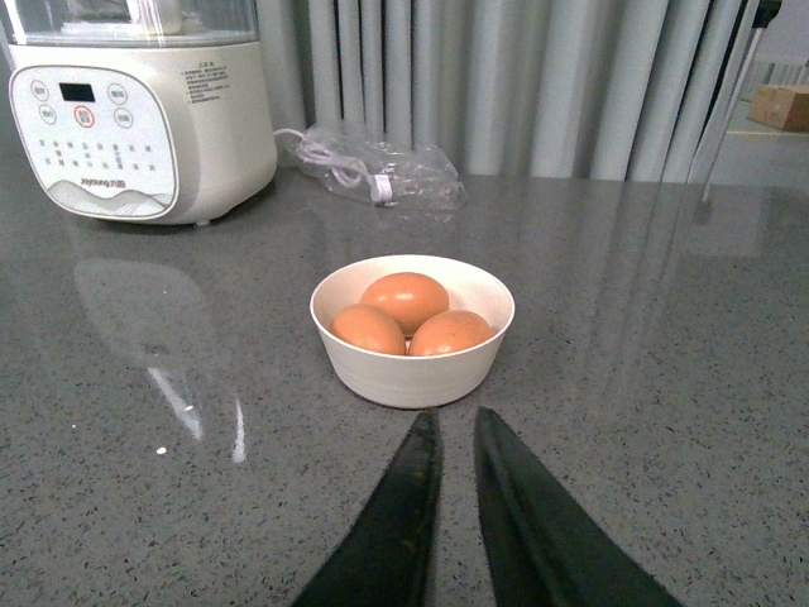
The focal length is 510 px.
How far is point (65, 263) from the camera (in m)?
0.44
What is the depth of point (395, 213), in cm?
56.7
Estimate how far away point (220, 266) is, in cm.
44.1
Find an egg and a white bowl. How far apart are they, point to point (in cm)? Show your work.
Egg: pixel (450, 331), depth: about 27.1 cm
White bowl: pixel (406, 382), depth: about 26.2 cm
Difference in the image plane: about 3.5 cm
Depth difference = 27.1 - 26.2 = 0.9 cm
Total distance = sqrt(difference in the image plane^2 + depth difference^2) = sqrt(3.5^2 + 0.9^2) = 3.6 cm
